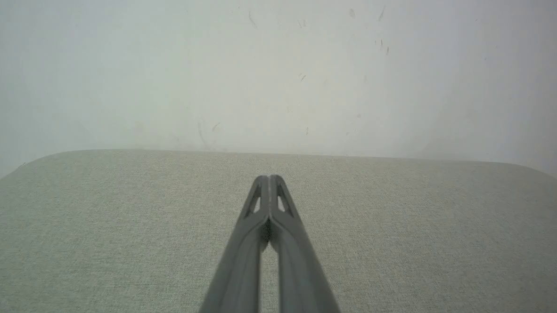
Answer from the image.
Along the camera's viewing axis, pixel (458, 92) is 58.0 cm out.
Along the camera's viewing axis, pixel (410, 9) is 48.4 cm out.
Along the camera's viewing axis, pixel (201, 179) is 34.2 cm out.
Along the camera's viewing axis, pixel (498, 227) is 28.7 cm out.
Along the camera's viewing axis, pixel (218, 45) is 49.4 cm out.
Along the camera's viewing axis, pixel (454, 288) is 20.7 cm out.
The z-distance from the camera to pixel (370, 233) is 26.1 cm.
